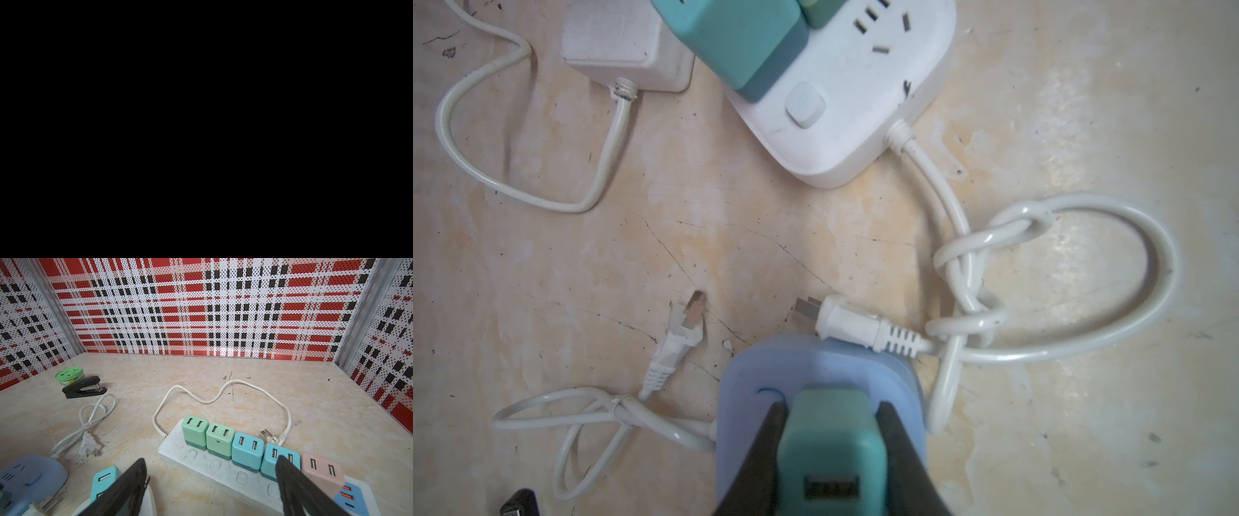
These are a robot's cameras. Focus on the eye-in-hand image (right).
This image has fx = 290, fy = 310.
- Find which of the tabletop seen at (681, 246) and the white strip seen at (860, 112) lies farther from the camera.
= tabletop
- Of the two, the blue socket seen at (815, 371) and the spot at (860, 305), which is closest to the camera?
= blue socket seen at (815, 371)
- For this image, determine the depth of the spot at (1139, 28). (in cm) Digits only.
= 12.0
- Of the two, the spot at (1122, 67) and the spot at (571, 223), which one is farther back?
= spot at (571, 223)
- Relative to the camera, is the spot at (1019, 466) nearer than the spot at (593, 483)? (Y/N)
= Y
- what is distance of the spot at (776, 124) to the camera
(in cm) Digits only.
= 13.4
